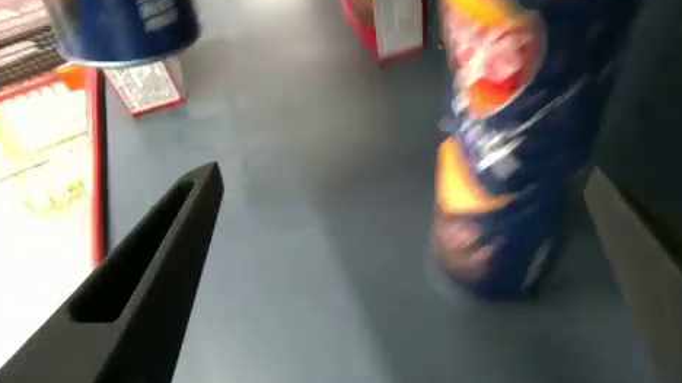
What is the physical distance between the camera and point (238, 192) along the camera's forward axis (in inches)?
14.25

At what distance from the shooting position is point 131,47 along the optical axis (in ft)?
0.774

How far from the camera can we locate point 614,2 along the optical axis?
135 mm

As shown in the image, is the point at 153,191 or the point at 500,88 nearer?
the point at 500,88

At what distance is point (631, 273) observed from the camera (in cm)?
9.7

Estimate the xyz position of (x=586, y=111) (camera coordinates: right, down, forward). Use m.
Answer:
(0.088, -0.029, 0.165)

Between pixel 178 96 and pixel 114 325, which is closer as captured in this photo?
pixel 114 325

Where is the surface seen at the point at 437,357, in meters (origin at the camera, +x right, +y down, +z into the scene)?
(0.054, 0.093, 0.262)

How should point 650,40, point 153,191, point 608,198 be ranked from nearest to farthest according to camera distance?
point 608,198, point 650,40, point 153,191

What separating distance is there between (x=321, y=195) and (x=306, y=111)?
0.320 ft

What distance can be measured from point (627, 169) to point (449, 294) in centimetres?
12.3

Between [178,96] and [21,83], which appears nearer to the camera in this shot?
[178,96]

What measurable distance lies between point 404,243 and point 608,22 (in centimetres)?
20.1

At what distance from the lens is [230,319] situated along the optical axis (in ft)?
0.961

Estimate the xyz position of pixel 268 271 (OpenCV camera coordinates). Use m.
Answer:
(-0.046, 0.052, 0.313)

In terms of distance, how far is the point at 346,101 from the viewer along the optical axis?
0.418 metres

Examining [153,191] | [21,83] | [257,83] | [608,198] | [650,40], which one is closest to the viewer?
[608,198]

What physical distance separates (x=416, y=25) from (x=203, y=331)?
0.299m

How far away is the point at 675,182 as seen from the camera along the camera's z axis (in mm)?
219

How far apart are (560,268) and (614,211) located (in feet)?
0.669

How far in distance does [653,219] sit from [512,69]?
0.254ft

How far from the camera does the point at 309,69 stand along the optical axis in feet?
1.488

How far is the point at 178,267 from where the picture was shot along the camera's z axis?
0.311ft
